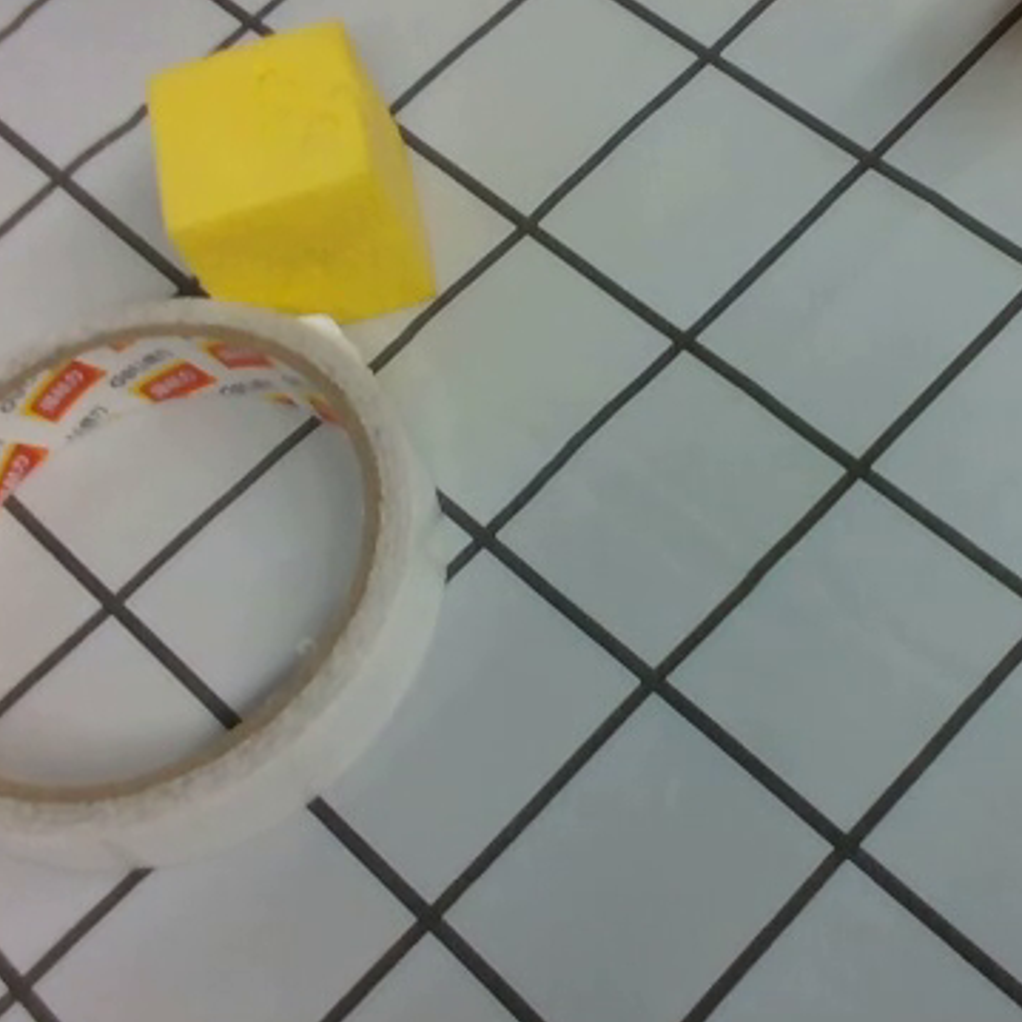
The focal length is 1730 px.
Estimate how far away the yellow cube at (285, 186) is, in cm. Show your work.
True size: about 4.4 cm
Edge pixels: (250, 43), (317, 311)
Size in the image = sqrt((317 - 250)^2 + (311 - 43)^2) = 276 px
Distance from the camera = focal length * true size / size in the image = 1730 * 4.4 / 276 = 27.6 cm
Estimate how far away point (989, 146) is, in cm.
29.9
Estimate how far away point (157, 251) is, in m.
0.314
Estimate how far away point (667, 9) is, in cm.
32.3
